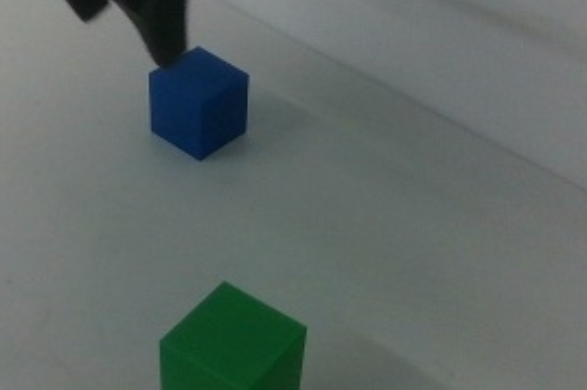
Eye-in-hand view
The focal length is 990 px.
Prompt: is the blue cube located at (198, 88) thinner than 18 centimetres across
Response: Yes.

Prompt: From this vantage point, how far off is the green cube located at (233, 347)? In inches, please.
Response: About 18.0 inches.

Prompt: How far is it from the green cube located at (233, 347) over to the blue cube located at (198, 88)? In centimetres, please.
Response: About 28.1 centimetres.

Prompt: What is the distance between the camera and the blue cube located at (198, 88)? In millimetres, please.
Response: About 683 millimetres.

